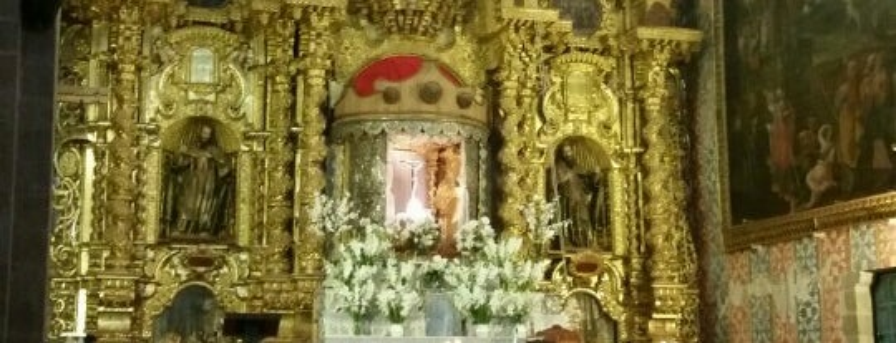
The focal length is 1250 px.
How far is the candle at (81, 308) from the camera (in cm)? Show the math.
Edges: (81, 288), (80, 333)
True span ≈ 38.0 cm
Apparent span = √((81 - 80)² + (333 - 288)²) = 45 px
Distance from the camera = focal length · true span / apparent span = 1250 · 38.0 / 45 = 1055.6 cm
